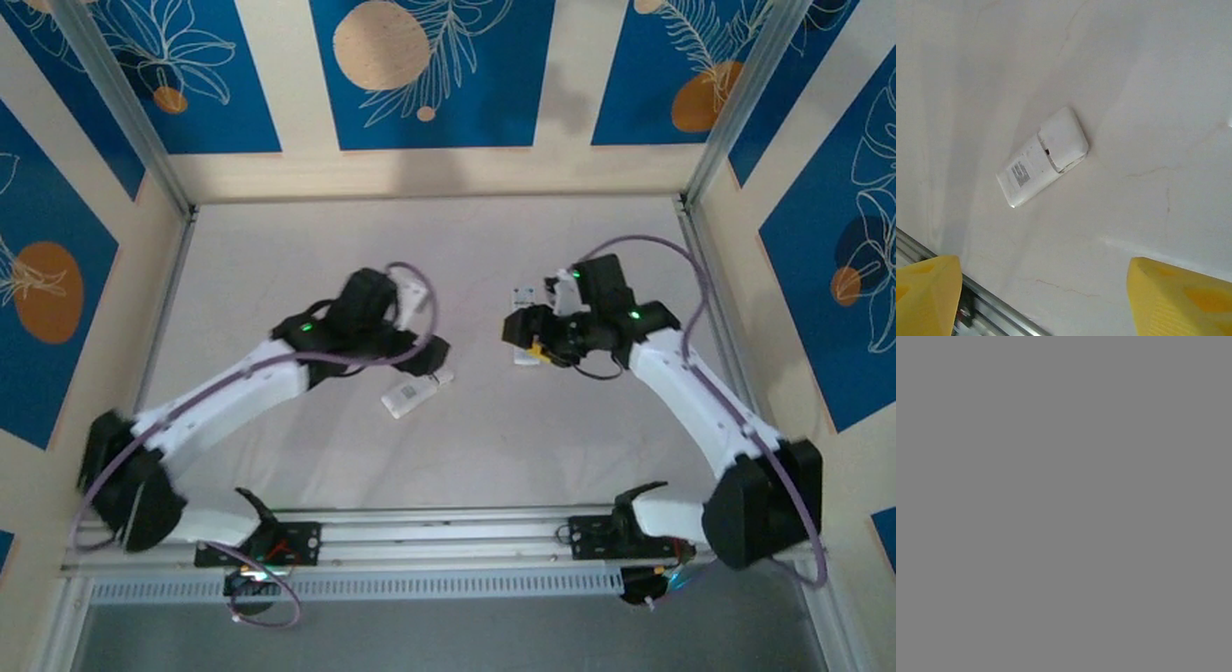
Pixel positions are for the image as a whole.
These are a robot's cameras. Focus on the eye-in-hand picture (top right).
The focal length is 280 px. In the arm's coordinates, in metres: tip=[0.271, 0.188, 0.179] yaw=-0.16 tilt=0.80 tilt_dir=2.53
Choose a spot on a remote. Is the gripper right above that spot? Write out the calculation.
Remote: pixel (1041, 157)
Where the gripper would land: (1189, 190)
Error right in the image ≈ -0.141 m
Error up in the image ≈ 0.016 m
Image right, in the arm's axes = (cos(yaw), sin(yaw)) = (cos(-0.16), sin(-0.16)) = (0.987, -0.159)
Image up, in the arm's axes = (-sin(yaw), cos(yaw)) = (0.159, 0.987)
Move = error right × image right + error up × image up = -0.141 × (0.987, -0.159) + 0.016 × (0.159, 0.987) = (-0.137, 0.038) m
Goal = tip + move = (0.271, 0.188) + (-0.137, 0.038) = (0.134, 0.226) m
Length of the move = √((-0.137)² + 0.038²) = 0.142 m
Lined up (within 0.02 m)? 0.142 ≥ 0.02, so no
